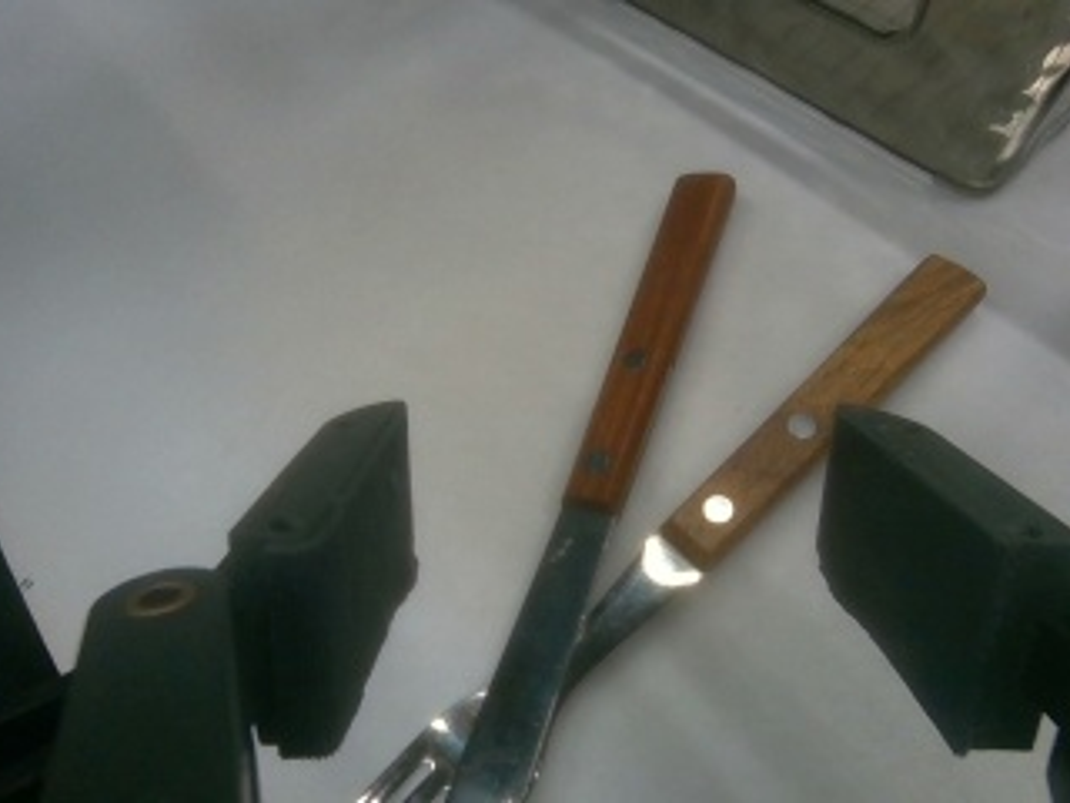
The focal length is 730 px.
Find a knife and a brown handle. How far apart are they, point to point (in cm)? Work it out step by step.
Knife: at (697, 222), depth: about 18.5 cm
Brown handle: at (934, 299), depth: about 16.8 cm
Gap across the image: about 5.6 cm
Depth gap = 18.5 - 16.8 = 1.7 cm
Total distance = sqrt(gap across the image^2 + depth gap^2) = sqrt(5.6^2 + 1.7^2) = 5.9 cm
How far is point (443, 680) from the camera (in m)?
0.151
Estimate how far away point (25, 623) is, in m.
0.178
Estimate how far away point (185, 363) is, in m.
0.195
